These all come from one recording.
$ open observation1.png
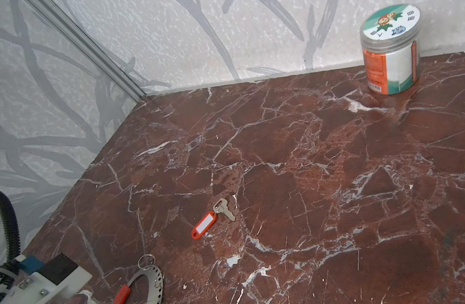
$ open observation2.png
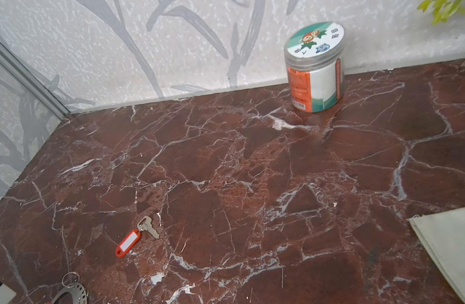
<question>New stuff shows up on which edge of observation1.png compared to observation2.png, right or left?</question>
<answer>Left</answer>
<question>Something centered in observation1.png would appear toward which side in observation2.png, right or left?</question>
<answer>Left</answer>
